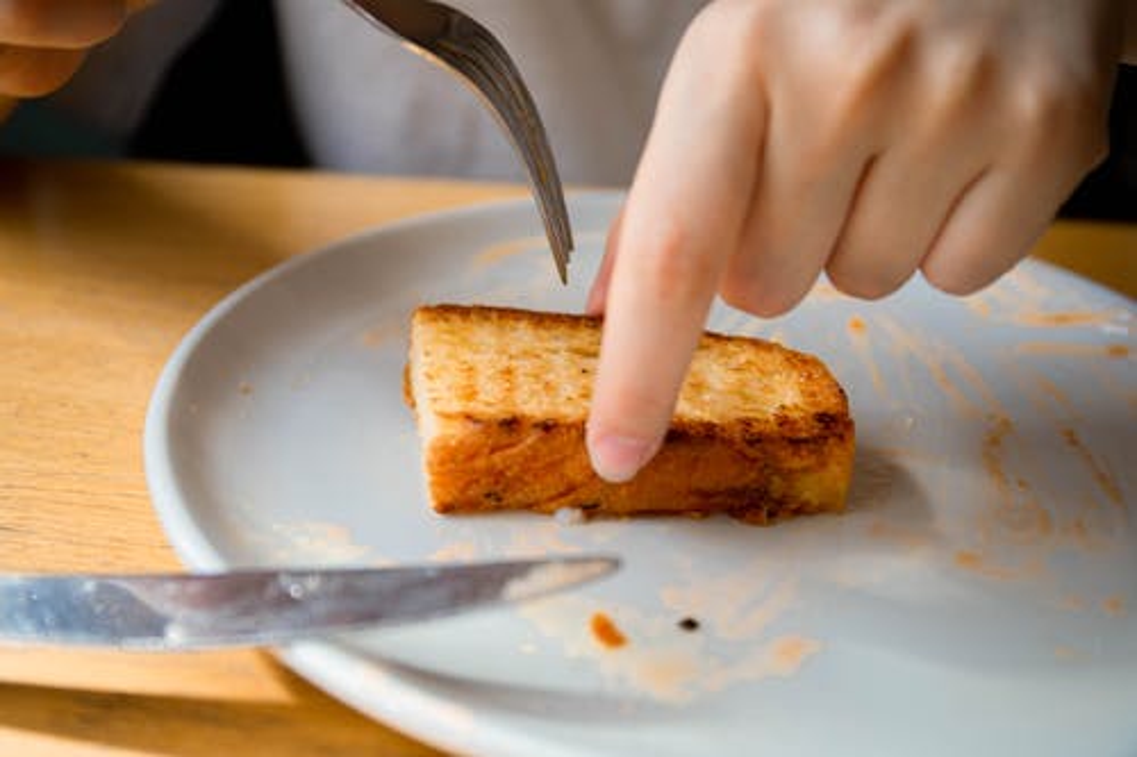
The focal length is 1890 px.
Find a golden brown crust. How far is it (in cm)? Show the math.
Location: (674, 478)
Edge pixels: (424, 451), (851, 451)
Apparent size = 851 - 424 = 427 px
Real size ~ 9.0 cm
Distance = focal length * real size / apparent size = 1890 * 9.0 / 427 = 39.8 cm
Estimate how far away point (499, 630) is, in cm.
35.4
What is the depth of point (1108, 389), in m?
0.46
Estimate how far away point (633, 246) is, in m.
0.34
